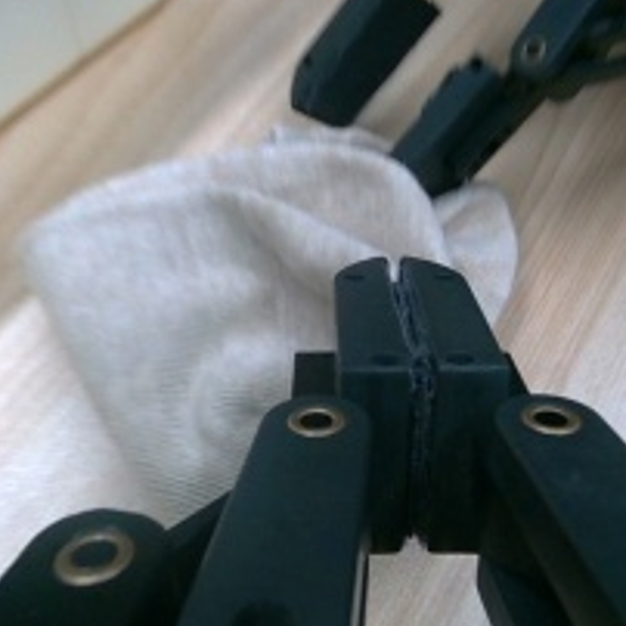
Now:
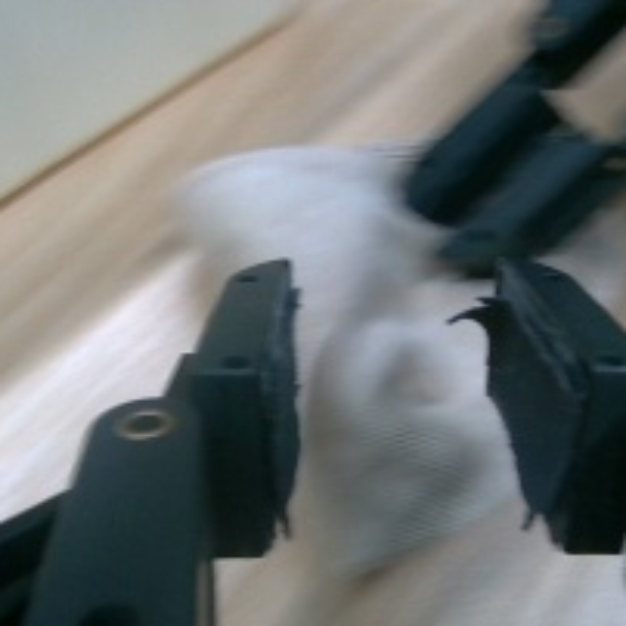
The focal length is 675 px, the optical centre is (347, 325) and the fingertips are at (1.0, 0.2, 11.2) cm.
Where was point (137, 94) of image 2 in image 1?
[5, 99]
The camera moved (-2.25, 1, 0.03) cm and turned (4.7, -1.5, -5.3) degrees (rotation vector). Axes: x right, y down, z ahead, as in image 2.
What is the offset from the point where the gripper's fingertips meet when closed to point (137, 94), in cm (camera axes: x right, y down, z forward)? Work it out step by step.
In image 1: (5, 99)
Lens distortion: small
Without the rotation = (5, 99) rotated by (-4.7, 1.5, 5.3) degrees = (54, 133)
Shift in x = 54 - 137 = -83 px
Pixels from centre = 54 - 347 = -293 px
Depth = (focal length × move right - pixels from centre × move ahead) / shift = (675 × (-2.25) - (-293) × 0.03) / (-83) = (-1518.75 - (-8.79)) / (-83) = -1509.96 / (-83) = 18.2 cm
Right of the camera = (x - centre x) × depth / focal length = (137 - 347) × 18.2 / 675 = -5.7 cm
Down from the camera = (y - centre y) × depth / focal length = (94 - 325) × 18.2 / 675 = -6.2 cm
From the fingertips = (right, down, depth) - fingertips = (-5.7, -6.2, 18.2) - (1.0, 0.2, 11.2) = (-6.7, -6.4, 7.0) cm
Between the fingers? no
